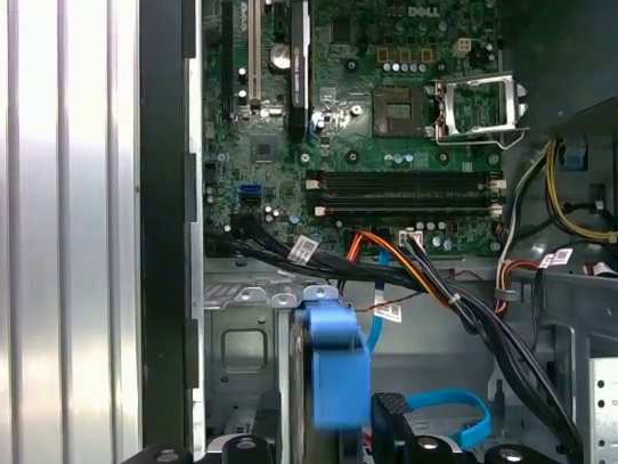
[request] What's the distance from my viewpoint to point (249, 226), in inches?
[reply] 12.3
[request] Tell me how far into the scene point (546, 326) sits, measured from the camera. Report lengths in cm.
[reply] 31.5
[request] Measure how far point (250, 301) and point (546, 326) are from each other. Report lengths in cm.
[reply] 21.9
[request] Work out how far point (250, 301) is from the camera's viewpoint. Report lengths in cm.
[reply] 21.8
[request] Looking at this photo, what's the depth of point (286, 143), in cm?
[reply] 36.3
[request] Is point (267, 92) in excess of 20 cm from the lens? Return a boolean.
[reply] true
